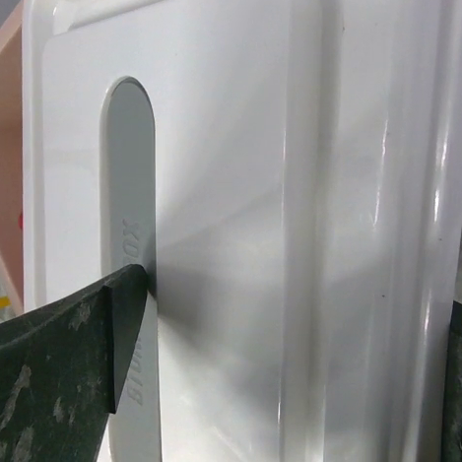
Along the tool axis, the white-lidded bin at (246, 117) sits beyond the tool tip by 2cm.
